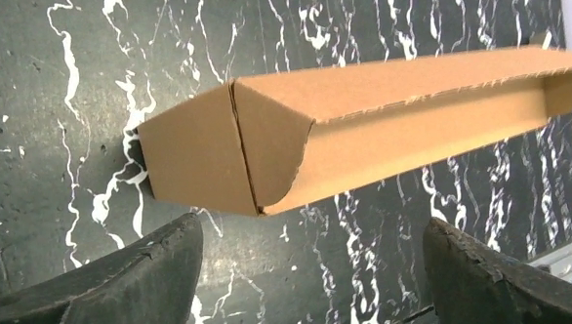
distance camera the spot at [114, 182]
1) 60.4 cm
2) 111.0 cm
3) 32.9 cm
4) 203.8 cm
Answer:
3
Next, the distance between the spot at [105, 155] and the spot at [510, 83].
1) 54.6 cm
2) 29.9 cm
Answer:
2
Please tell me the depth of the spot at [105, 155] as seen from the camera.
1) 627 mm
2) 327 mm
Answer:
2
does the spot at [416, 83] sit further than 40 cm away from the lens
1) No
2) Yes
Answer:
1
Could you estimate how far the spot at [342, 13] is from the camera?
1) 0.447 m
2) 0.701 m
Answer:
1
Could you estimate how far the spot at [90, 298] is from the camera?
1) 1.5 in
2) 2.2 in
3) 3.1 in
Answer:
3
